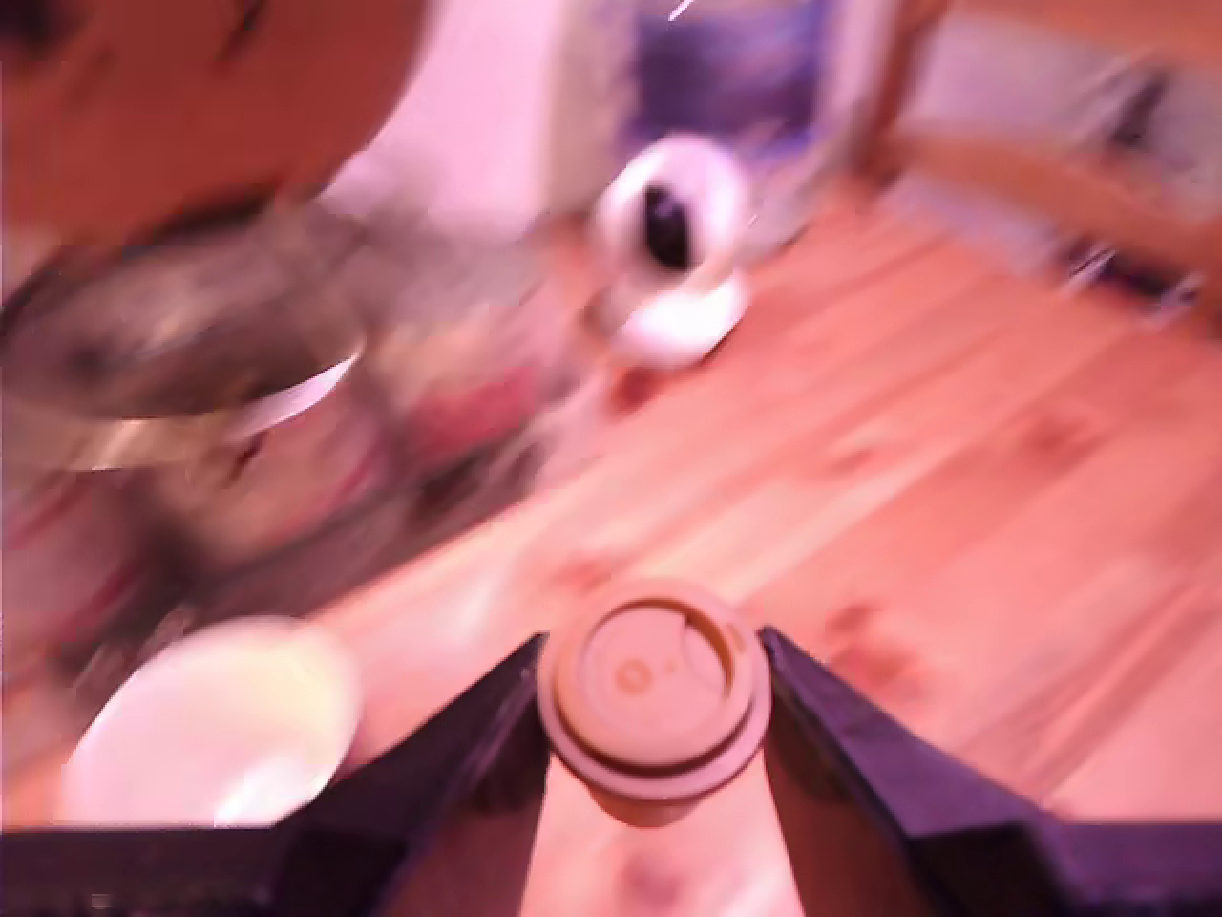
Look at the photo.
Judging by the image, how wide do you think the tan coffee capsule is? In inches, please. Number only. 1.1
